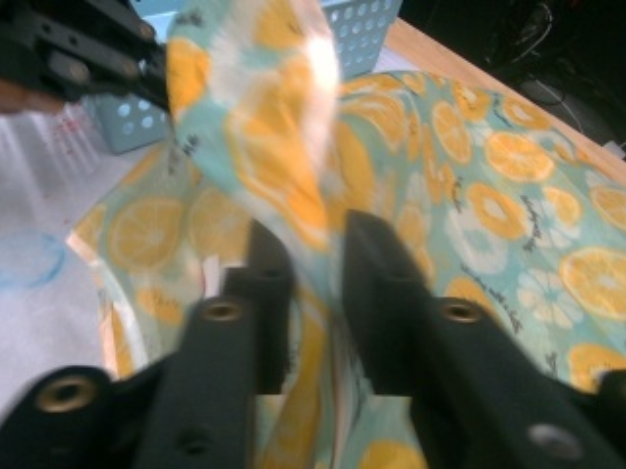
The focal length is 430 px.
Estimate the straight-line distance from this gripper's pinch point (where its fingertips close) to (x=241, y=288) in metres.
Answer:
0.037

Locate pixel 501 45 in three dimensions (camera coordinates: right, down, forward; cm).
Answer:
(69.7, -70.1, 162.2)

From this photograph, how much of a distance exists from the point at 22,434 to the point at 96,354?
0.187 metres

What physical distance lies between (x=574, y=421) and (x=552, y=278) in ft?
0.829

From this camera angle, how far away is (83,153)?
30.3 cm

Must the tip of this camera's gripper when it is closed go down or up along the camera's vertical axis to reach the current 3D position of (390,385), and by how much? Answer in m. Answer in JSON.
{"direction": "down", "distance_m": 0.022}

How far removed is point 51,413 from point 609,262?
323 mm

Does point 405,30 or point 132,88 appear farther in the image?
point 405,30

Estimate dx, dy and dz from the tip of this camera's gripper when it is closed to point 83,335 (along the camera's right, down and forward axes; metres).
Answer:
(-0.124, 0.048, 0.106)

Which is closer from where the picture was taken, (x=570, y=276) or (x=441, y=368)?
(x=441, y=368)

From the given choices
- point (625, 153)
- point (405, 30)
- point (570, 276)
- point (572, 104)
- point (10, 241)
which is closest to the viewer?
point (10, 241)

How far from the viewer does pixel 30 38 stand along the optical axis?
0.158m

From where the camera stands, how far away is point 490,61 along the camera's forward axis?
1.646 meters

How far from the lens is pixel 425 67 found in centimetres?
47.6

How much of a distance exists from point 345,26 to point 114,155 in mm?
213

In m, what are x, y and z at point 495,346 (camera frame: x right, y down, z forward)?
(0.026, 0.016, 0.063)

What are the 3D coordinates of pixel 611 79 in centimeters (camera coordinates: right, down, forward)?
(106.8, -55.9, 159.7)

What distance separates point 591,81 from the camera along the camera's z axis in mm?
1677

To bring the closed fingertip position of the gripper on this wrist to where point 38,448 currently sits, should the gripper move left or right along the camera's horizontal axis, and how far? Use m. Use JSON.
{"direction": "left", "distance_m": 0.033}

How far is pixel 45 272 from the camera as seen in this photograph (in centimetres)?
23.8

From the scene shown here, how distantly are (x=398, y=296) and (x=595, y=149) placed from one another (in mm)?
440

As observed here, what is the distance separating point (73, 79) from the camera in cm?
17.0

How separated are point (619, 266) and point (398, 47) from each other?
0.330 m

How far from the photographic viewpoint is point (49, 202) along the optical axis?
271 millimetres

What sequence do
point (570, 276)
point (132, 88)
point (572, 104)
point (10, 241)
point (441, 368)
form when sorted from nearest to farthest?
1. point (441, 368)
2. point (132, 88)
3. point (10, 241)
4. point (570, 276)
5. point (572, 104)

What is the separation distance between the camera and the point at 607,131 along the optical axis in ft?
5.340

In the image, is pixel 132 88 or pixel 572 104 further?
pixel 572 104
